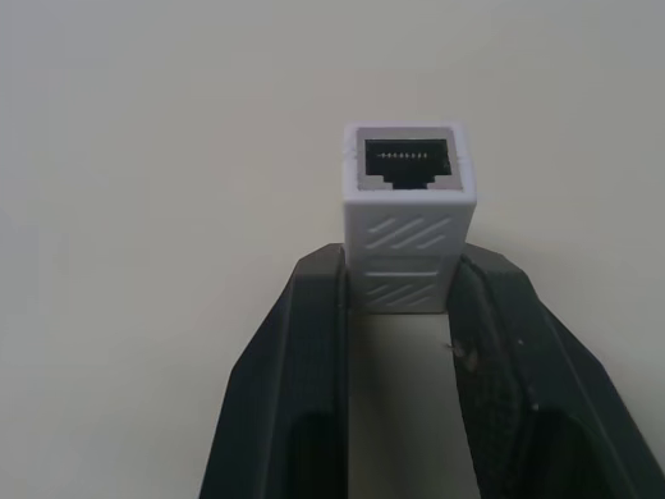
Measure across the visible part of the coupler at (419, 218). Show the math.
Actual span ~ 1.9 cm
Edges: (344, 218), (471, 218)
Span in the image = 471 - 344 = 127 px
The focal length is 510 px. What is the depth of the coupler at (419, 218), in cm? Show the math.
Depth = focal length * actual span / span in the image = 510 * 1.9 / 127 = 7.6 cm
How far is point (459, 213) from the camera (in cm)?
7.7
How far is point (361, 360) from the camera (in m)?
0.092
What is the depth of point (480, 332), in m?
0.071
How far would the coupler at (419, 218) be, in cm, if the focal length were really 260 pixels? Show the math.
Depth = focal length * actual span / span in the image = 260 * 1.9 / 127 = 3.9 cm
